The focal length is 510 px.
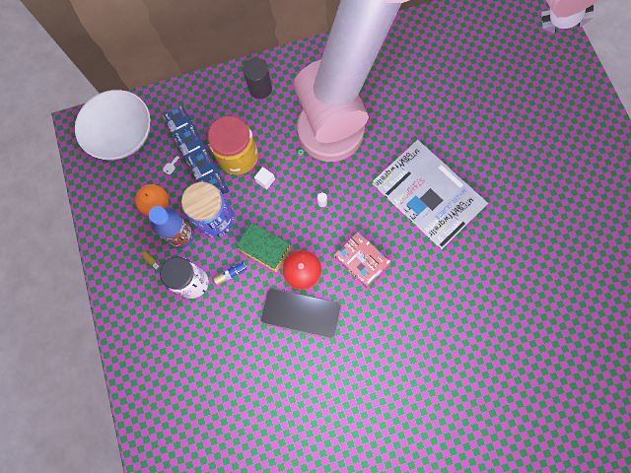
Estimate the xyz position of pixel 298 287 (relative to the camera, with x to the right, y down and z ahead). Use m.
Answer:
(-0.032, 0.094, 0.945)

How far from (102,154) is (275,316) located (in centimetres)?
49.3

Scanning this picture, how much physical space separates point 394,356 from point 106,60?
1121mm

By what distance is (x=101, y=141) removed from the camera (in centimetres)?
107.4

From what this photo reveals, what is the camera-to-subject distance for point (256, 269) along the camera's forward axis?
1002mm

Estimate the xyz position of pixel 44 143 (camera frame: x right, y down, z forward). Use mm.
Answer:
(-1111, -382, 2098)

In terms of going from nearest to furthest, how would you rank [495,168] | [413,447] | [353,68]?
[353,68] → [413,447] → [495,168]

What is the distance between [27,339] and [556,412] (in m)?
1.799

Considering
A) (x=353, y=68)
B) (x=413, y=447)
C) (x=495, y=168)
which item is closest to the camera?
(x=353, y=68)

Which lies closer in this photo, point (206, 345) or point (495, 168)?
point (206, 345)

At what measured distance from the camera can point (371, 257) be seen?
0.971 meters

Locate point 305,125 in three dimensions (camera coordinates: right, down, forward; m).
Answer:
(-0.021, -0.225, 1.036)

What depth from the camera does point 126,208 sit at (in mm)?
1041

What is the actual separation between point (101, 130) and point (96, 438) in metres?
1.229

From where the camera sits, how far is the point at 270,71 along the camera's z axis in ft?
3.638

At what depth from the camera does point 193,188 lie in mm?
916

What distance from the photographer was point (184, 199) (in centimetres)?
91.1

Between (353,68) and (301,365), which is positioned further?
(301,365)

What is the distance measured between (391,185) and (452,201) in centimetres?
12.2

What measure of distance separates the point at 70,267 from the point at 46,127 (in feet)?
2.014

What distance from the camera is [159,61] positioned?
1.492m

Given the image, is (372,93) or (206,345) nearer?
(206,345)

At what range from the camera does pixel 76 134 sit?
1.038 metres
